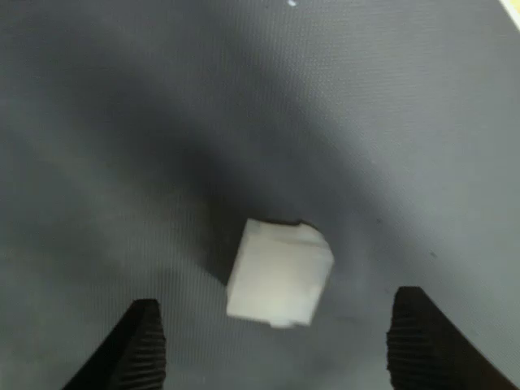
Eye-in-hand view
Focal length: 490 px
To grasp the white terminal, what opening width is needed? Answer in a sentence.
Width-wise, the white terminal comes in at 24 mm.

